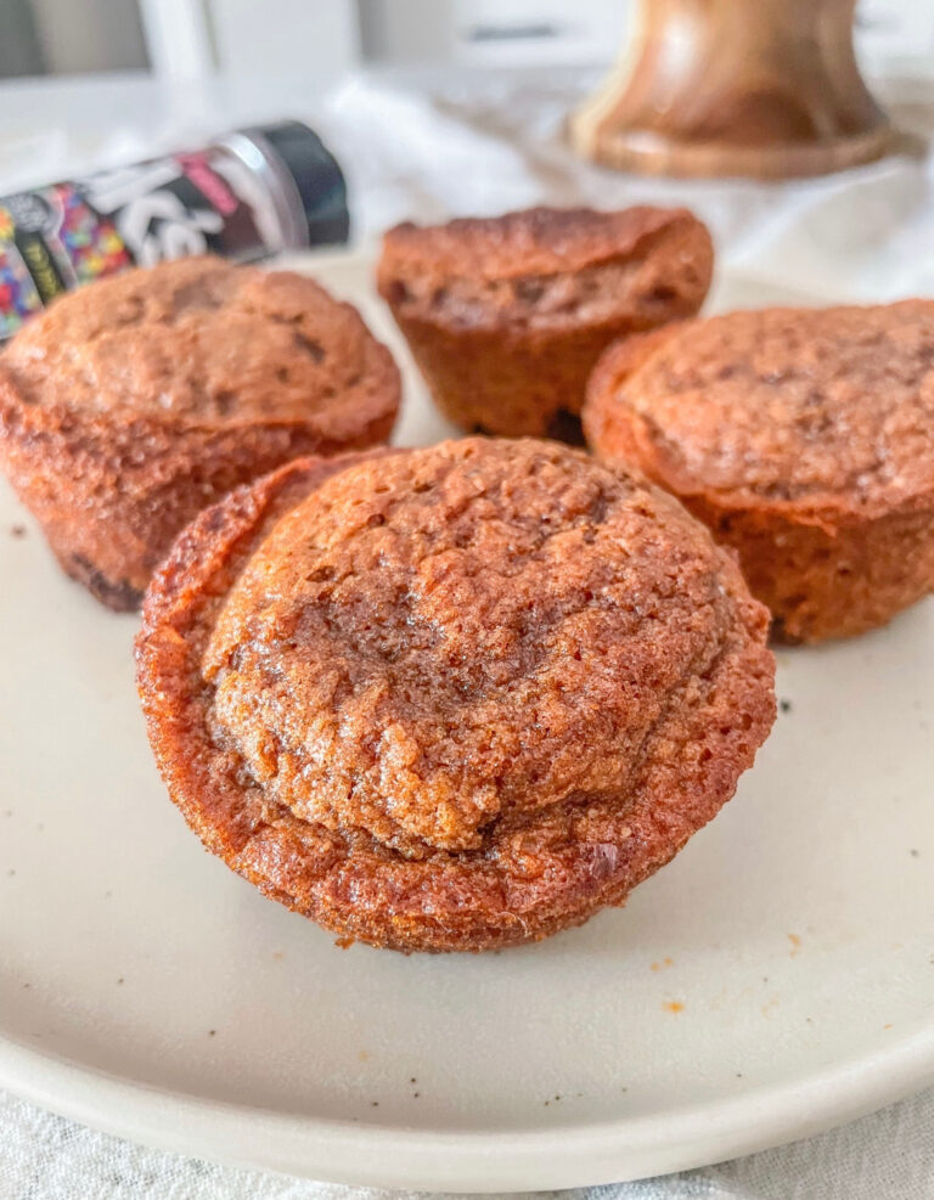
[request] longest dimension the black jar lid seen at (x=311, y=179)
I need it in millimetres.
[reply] 42 millimetres
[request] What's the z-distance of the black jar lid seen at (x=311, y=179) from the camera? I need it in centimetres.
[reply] 51.7 centimetres
